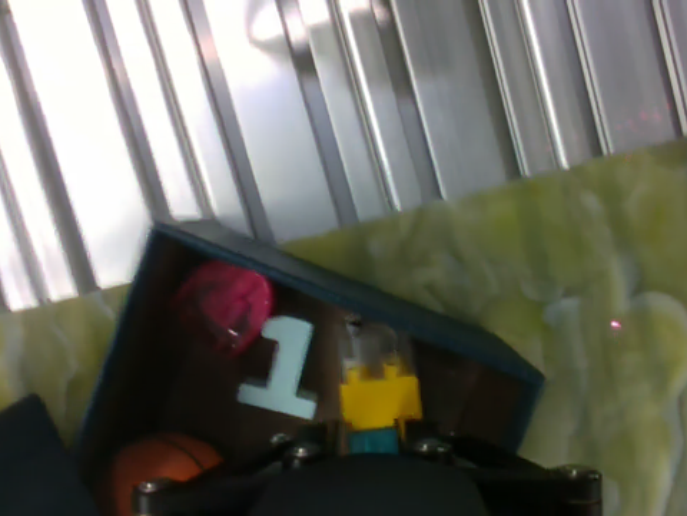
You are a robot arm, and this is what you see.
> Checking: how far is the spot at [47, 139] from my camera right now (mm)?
288 mm
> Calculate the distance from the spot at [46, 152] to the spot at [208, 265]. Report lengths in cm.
9.0 cm
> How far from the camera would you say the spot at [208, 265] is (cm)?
27.0 cm
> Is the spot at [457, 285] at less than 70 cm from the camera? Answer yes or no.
yes
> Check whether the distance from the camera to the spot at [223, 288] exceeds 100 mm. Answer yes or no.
yes
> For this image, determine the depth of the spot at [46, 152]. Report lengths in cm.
28.9 cm
